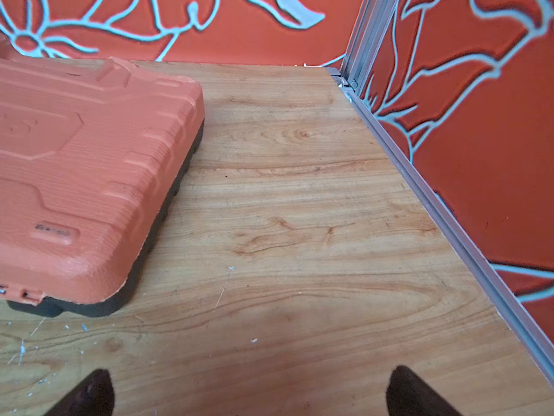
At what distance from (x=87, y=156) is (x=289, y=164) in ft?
0.58

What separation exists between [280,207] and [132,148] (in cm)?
12.2

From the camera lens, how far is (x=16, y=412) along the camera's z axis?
127 millimetres

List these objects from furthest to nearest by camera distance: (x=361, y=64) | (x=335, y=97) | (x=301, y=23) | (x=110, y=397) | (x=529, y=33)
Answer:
(x=361, y=64), (x=301, y=23), (x=335, y=97), (x=529, y=33), (x=110, y=397)

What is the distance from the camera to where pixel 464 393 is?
0.18 metres

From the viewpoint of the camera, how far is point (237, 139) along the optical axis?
11.86 inches

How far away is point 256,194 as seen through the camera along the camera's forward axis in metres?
0.25

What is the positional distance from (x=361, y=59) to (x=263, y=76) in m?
0.16

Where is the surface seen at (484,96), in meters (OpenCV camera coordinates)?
(0.200, -0.100, 0.305)

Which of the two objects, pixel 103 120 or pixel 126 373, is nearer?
pixel 126 373

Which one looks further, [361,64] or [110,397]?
[361,64]

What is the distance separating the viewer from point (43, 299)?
0.453ft

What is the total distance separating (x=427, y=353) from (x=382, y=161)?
0.19 m

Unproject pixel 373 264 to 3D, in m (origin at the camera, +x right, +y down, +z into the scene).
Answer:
(0.073, 0.041, 0.229)

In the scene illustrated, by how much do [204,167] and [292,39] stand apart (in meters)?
0.28

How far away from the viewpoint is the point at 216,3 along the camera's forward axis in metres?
0.39

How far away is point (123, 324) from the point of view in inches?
6.41

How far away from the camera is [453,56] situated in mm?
333

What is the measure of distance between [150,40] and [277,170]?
0.896ft

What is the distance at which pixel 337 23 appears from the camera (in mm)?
445

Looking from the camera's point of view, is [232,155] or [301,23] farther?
[301,23]

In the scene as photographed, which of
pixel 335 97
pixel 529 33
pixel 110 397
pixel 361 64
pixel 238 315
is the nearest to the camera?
pixel 110 397

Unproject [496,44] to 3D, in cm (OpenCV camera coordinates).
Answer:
(20.1, -14.0, 29.3)
